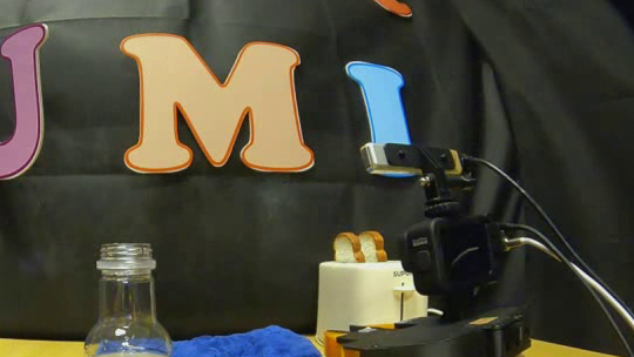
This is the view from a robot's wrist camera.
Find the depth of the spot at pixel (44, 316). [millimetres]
476 mm

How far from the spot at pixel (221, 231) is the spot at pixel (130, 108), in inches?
11.5 in

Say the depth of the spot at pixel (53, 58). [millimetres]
548 mm

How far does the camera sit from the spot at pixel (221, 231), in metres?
0.621 m

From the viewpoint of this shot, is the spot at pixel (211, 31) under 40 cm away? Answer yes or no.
no

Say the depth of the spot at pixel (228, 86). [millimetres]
671 mm

